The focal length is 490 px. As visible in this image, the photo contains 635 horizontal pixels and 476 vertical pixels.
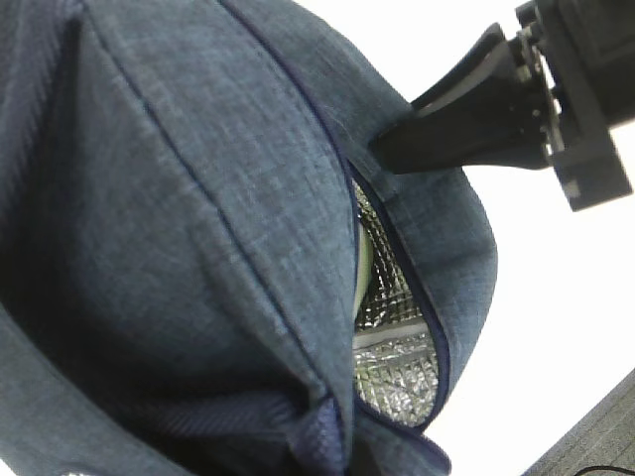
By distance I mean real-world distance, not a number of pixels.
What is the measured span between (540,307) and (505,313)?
1.38 inches

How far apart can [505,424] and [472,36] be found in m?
0.329

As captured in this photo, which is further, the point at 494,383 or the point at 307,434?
the point at 494,383

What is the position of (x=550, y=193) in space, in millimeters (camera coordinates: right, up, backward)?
(205, 25, -433)

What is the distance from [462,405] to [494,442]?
37 mm

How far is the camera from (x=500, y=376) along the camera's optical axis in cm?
38.2

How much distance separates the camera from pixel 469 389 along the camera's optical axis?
37.0 centimetres

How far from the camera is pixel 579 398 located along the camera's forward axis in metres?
0.395

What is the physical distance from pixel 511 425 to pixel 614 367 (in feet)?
0.371

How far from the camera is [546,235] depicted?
42.3cm

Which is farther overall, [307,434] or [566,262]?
[566,262]

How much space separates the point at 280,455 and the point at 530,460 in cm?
33.2

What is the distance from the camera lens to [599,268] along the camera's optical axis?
434 millimetres

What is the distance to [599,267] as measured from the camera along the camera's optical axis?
17.10 inches

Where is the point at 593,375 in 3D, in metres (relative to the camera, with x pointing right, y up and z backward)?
(0.227, -0.126, -0.405)

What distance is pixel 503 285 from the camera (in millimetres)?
399

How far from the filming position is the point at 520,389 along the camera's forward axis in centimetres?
38.5

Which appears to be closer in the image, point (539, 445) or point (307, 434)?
point (307, 434)

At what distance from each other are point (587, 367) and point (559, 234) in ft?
0.367

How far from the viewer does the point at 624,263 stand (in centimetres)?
44.4

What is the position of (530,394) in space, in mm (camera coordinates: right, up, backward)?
(167, -135, -386)
